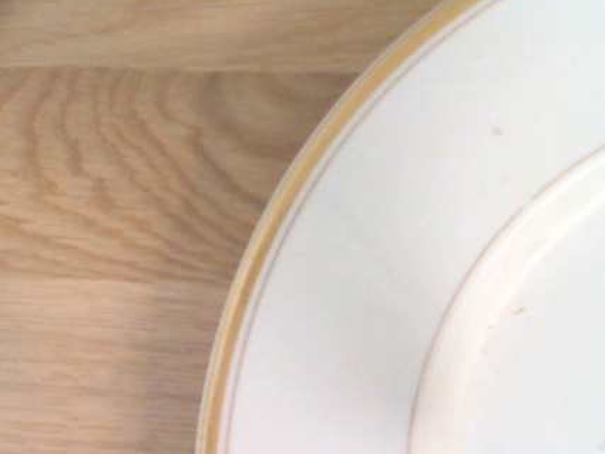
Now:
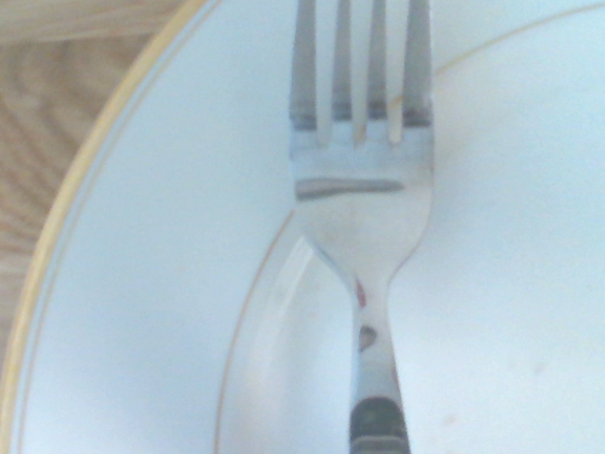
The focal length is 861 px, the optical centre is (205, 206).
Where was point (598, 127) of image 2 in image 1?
out of view
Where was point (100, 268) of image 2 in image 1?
[293, 307]
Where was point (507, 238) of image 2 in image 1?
out of view
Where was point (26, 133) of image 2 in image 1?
[172, 160]
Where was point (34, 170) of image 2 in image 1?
[181, 197]
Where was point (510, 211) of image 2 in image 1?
out of view
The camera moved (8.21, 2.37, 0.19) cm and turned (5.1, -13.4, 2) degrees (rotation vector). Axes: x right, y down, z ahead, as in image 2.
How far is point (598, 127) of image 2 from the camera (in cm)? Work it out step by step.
Match in image 1: out of view, so can't triangulate
Estimated depth ≈ 15.9 cm
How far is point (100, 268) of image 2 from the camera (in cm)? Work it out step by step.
Match in image 1: (293, 307)
Lens distortion: small
With the camera's turn undone = (293, 307) rotated by (-5.1, 13.4, -2) degrees = (514, 387)
Parallax in x = 514 − 100 = 414 px
Pixels from centre = 514 − 205 = 309 px
Depth = (focal length × move right − pixels from centre × move ahead) ÷ parallax = (861 × 8.21 − 309 × 0.19) ÷ 414 = (7068.81 − 58.71) ÷ 414 = 7010.1 ÷ 414 = 16.9 cm
